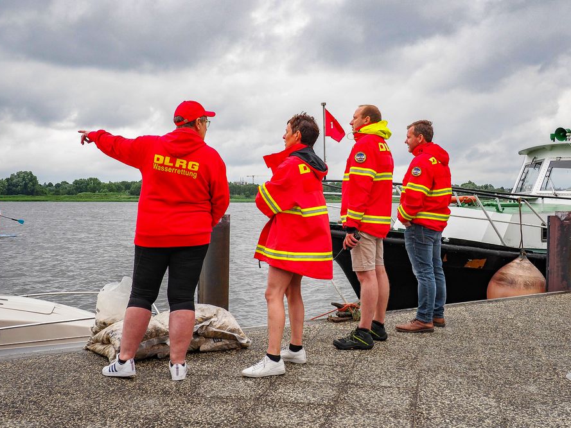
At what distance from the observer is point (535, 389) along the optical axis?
3.41 meters

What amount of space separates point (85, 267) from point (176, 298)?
22096mm

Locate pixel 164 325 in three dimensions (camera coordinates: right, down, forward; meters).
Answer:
(-0.89, 0.83, 4.08)

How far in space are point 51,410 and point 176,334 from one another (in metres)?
0.83

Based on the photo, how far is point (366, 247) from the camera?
4.26 meters

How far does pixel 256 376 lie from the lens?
3.54 meters

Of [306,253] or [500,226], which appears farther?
[500,226]

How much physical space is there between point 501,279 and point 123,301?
534cm

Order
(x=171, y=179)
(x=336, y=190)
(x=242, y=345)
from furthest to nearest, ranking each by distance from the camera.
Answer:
(x=336, y=190)
(x=242, y=345)
(x=171, y=179)

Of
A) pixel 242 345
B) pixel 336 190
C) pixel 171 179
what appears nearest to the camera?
pixel 171 179

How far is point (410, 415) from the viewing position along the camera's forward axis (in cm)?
298

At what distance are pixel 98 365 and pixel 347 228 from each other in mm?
2023

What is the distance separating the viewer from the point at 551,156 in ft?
33.9

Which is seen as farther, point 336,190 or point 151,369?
point 336,190

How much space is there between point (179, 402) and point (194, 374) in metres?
0.50

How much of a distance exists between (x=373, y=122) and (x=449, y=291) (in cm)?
530

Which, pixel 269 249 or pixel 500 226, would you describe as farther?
pixel 500 226

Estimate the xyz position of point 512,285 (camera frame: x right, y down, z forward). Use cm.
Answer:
(309, 98, 751)

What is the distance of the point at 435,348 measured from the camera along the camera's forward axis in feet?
14.2

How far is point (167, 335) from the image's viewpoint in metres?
4.03

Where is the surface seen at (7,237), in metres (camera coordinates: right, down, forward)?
(-21.73, 1.81, 43.14)

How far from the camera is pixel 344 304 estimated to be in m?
5.53

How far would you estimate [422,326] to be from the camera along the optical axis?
4.81 metres
